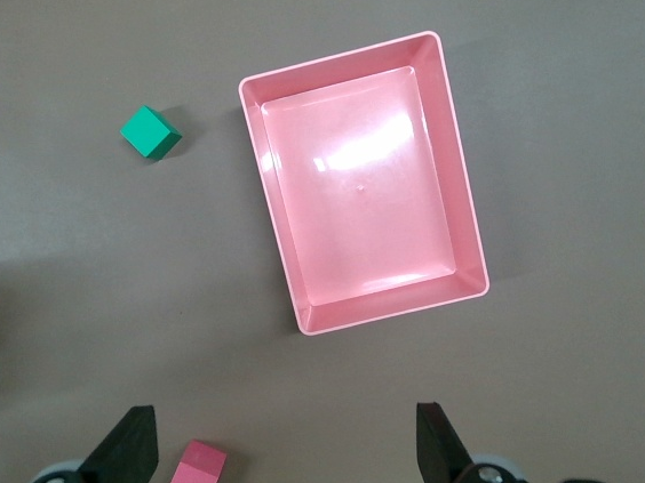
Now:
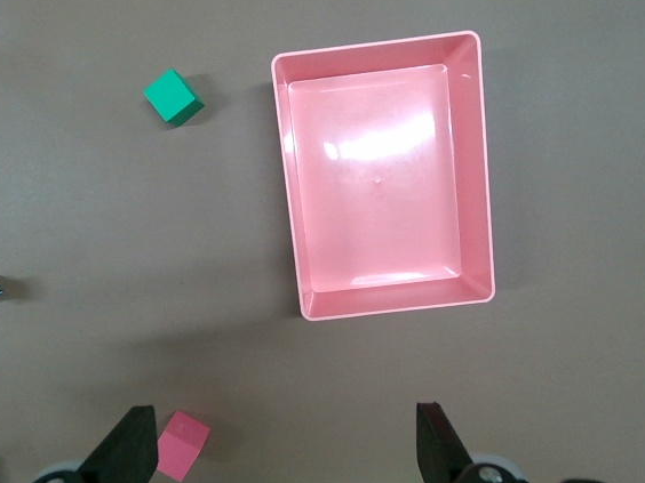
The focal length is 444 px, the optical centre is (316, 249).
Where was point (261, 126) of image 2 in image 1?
[239, 149]
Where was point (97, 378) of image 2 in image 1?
[110, 417]
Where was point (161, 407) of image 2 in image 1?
[175, 437]
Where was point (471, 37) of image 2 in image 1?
[431, 36]
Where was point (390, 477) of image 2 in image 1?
out of view
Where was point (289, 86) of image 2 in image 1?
[262, 107]
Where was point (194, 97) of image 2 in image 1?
[170, 130]
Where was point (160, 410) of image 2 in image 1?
[174, 440]
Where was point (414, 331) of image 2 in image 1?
[417, 333]
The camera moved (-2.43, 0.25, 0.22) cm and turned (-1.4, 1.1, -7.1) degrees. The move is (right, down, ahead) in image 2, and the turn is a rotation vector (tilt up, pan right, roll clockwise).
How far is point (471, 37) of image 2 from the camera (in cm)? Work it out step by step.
Same point in image 1: (431, 36)
Lens distortion: small
With the camera's turn undone = (431, 36) rotated by (1.4, -1.1, 7.1) degrees = (449, 39)
Parallax in x = 449 − 471 = -22 px
Pixels from centre = 449 − 316 = 133 px
Depth = (focal length × move right − pixels from centre × move ahead) ÷ parallax = (444 × (-2.43) − 133 × 0.22) ÷ (-22) = (-1078.92 − 29.26) ÷ (-22) = -1108.18 ÷ (-22) = 50.4 cm
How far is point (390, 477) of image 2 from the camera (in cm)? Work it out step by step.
Same point in image 1: out of view, so can't triangulate
Depth ≈ 69.8 cm
